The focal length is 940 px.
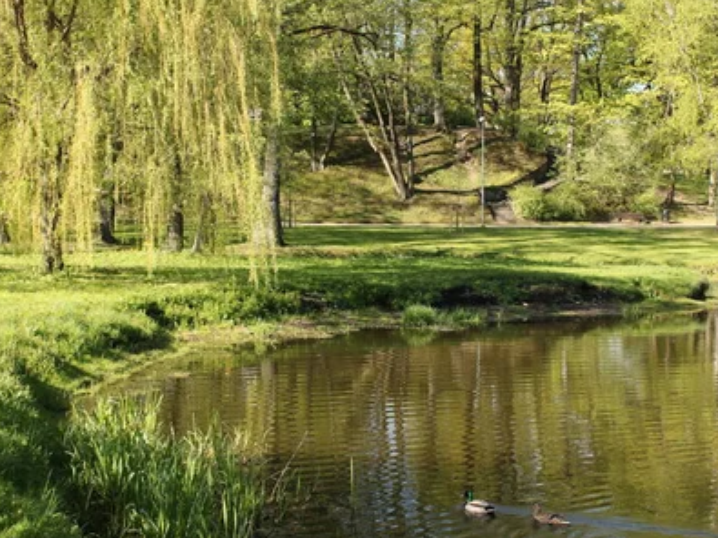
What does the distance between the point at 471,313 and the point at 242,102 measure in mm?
8053

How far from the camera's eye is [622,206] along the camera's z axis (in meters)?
51.5

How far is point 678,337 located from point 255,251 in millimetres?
9802

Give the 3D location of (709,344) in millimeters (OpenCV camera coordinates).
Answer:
(7593, 1634, 20147)

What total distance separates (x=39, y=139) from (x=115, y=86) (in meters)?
1.87

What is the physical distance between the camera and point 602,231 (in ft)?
140

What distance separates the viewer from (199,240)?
21.9 metres

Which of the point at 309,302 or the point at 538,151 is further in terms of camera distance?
the point at 538,151

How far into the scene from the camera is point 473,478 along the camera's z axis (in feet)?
34.7

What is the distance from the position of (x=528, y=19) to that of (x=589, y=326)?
1736 inches

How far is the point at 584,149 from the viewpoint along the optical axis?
164 feet

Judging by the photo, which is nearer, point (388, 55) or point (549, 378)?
point (549, 378)

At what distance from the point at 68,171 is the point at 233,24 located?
5043 mm

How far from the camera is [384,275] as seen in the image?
84.1ft

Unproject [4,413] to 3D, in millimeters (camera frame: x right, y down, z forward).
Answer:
(-3678, 1501, 10000)

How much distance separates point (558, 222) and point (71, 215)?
113 ft

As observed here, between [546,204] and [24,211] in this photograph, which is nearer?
[24,211]

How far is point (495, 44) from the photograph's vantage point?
58588mm

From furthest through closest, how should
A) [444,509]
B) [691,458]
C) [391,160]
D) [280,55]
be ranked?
[391,160], [280,55], [691,458], [444,509]

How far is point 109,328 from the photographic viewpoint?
17.3 m

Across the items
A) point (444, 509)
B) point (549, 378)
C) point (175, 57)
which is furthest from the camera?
point (175, 57)

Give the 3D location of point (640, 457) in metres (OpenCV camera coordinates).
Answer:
(3.42, 2.28, 11.34)

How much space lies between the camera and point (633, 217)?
167 feet
